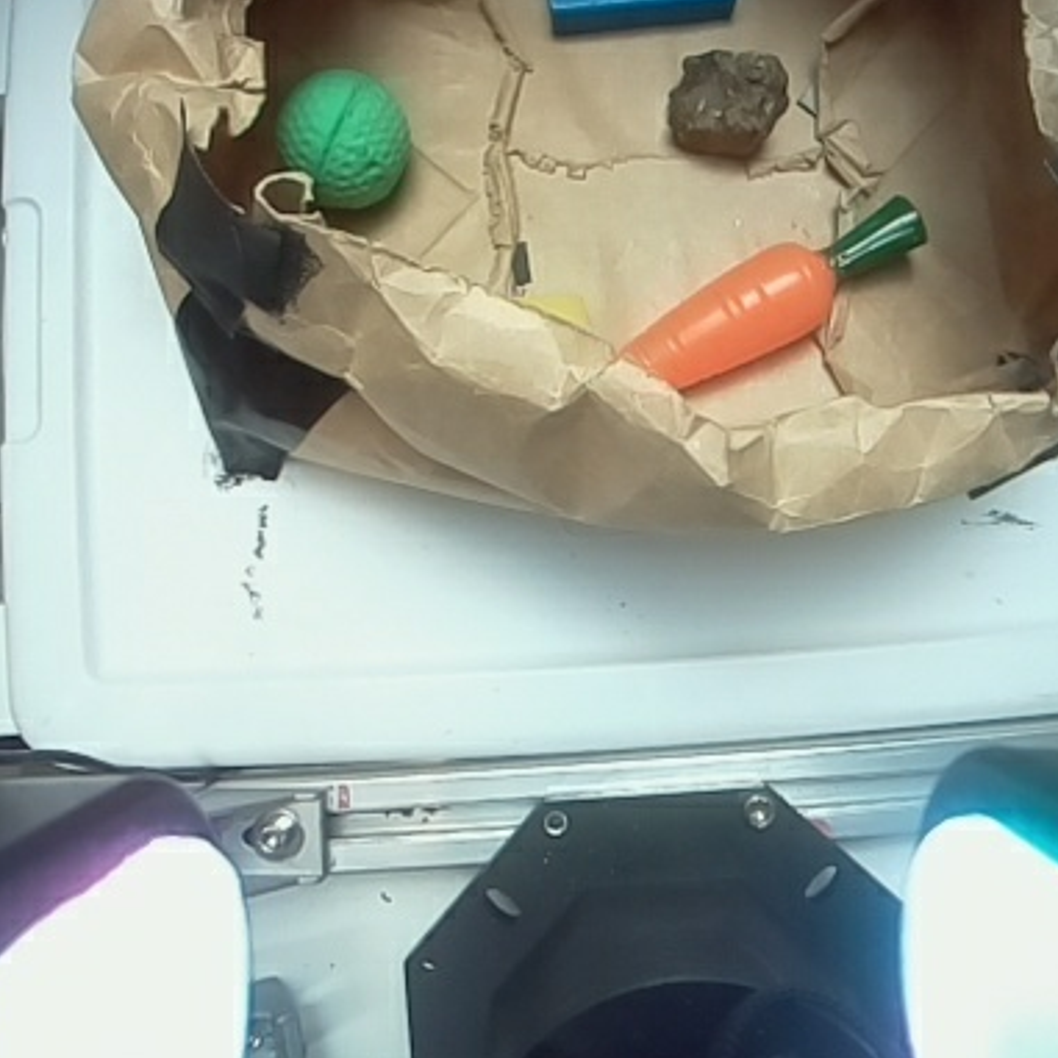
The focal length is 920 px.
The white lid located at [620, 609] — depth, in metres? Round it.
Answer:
It's roughly 0.30 metres from the lens.
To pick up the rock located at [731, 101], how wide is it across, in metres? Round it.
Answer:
I'd say 0.04 metres.
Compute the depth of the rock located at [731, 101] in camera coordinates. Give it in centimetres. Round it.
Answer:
Depth: 29 centimetres.
